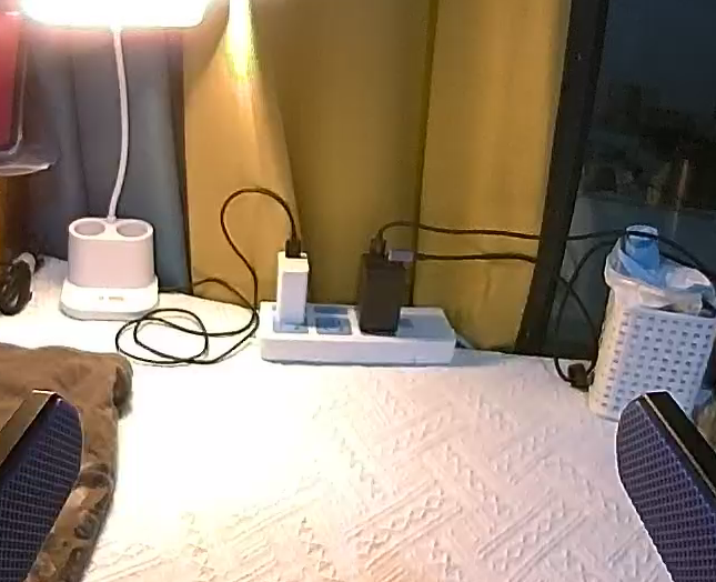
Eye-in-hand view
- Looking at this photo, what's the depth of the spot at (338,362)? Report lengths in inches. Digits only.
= 25.6
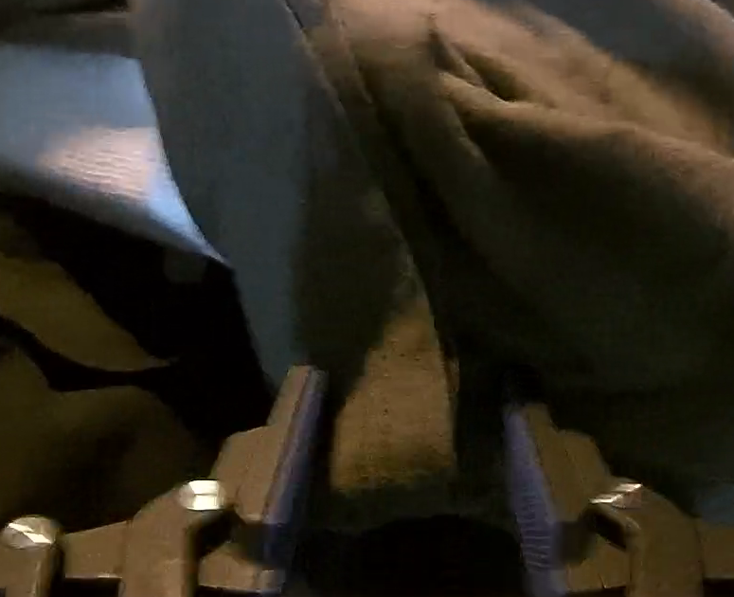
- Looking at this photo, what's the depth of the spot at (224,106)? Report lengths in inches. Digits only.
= 4.7
